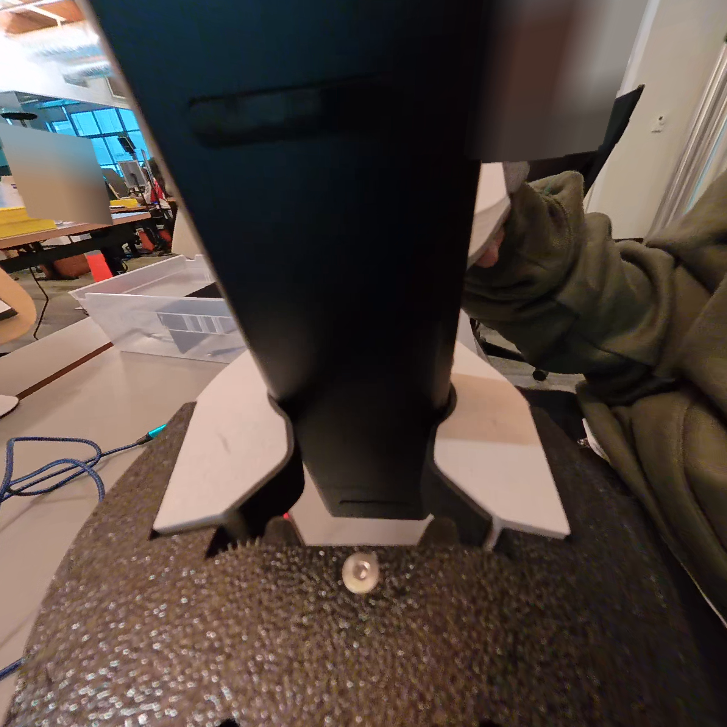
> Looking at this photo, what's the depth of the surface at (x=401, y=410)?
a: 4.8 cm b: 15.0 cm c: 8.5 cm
c
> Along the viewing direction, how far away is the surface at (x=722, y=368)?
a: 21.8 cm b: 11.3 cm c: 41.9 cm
a
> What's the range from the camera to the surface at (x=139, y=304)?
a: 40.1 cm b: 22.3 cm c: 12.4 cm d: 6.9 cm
a
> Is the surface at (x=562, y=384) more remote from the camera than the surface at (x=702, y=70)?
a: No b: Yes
a
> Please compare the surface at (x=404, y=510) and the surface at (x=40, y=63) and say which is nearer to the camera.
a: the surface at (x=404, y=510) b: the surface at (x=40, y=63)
a
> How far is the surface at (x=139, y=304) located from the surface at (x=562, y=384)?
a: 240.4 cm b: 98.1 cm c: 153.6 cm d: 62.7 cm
c
